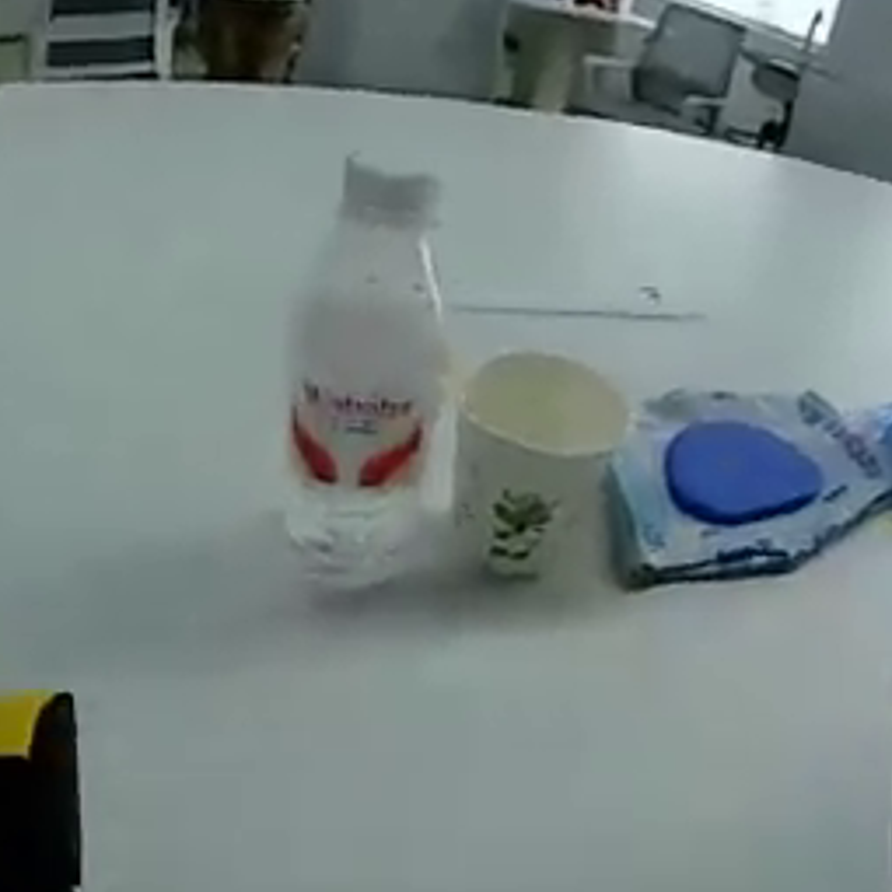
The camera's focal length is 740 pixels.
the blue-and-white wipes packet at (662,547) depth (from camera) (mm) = 341
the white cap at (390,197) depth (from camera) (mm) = 216
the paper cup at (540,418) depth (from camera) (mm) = 326
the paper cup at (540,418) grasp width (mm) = 56
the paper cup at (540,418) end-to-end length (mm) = 96
